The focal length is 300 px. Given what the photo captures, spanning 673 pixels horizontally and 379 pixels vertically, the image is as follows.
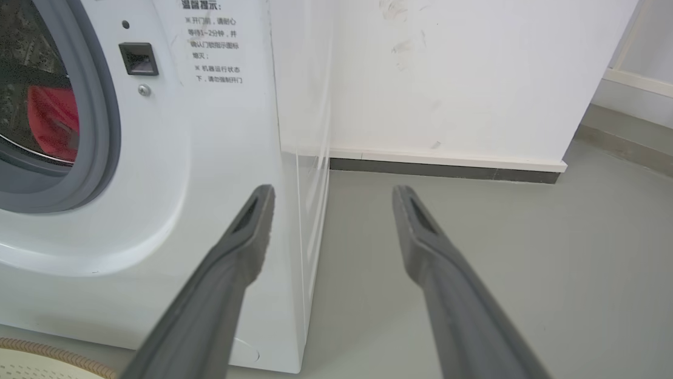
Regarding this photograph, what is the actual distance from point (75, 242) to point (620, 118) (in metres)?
1.673

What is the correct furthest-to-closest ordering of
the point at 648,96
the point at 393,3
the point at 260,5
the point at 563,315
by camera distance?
the point at 648,96
the point at 393,3
the point at 563,315
the point at 260,5

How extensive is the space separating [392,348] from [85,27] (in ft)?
1.898

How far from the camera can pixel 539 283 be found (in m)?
0.635

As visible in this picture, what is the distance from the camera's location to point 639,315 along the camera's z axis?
578mm

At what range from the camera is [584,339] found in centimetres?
54.0

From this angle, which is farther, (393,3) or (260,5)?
(393,3)

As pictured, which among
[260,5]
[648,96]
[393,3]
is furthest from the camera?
[648,96]

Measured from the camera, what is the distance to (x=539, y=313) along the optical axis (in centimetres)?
58.0

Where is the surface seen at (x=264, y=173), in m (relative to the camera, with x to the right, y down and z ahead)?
(-0.056, -0.013, 0.229)

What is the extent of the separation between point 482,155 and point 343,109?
423 mm

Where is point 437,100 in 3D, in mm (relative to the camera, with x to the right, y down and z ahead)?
(267, -237, 789)

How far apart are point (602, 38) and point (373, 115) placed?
0.558 metres

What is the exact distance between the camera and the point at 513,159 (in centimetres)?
86.2

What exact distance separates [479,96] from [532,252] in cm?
40.2

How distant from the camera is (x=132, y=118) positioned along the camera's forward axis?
0.229m

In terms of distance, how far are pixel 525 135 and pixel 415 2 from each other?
18.27 inches

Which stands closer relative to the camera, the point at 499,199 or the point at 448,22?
the point at 448,22

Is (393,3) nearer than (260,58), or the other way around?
(260,58)

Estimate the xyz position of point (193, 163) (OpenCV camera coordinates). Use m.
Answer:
(-0.111, -0.020, 0.227)

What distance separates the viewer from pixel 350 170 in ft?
3.104

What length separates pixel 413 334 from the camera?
1.786ft

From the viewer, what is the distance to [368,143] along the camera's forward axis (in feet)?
2.908
